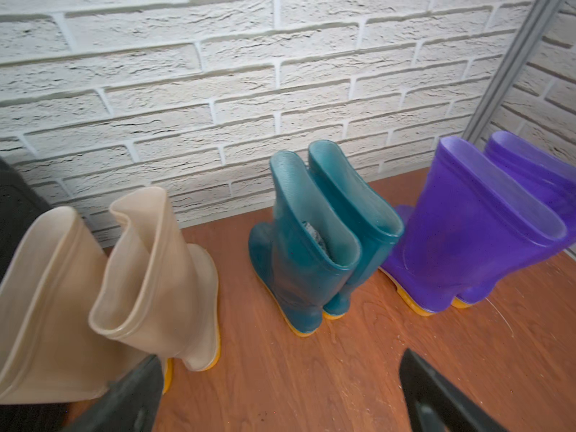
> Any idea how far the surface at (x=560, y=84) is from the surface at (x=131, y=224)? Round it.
87 cm
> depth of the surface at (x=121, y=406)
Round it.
6 cm
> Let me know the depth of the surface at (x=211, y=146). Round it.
52 cm
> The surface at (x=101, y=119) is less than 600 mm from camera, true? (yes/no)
yes
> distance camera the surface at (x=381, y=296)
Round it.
48 cm
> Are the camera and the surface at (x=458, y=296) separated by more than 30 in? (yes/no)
no
